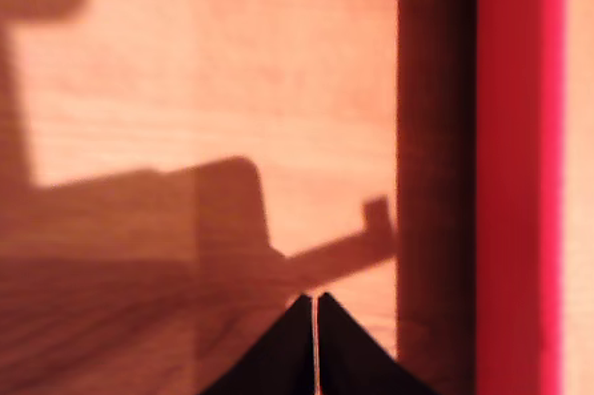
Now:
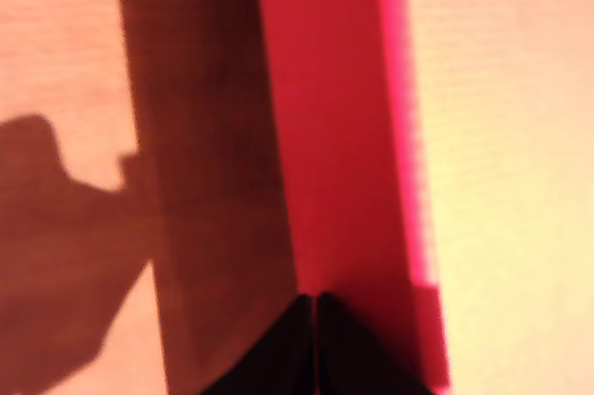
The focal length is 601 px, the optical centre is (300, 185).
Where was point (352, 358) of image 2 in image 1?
on the gripper
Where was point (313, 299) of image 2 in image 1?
on the gripper
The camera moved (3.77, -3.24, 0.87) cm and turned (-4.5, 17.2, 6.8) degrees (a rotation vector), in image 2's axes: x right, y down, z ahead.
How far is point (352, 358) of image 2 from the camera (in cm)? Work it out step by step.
Match in image 1: it moves with the camera, so can't triangulate
Estimated depth ≈ 10.0 cm
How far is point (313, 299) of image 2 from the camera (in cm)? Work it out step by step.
Match in image 1: it moves with the camera, so can't triangulate
Estimated depth ≈ 12.9 cm
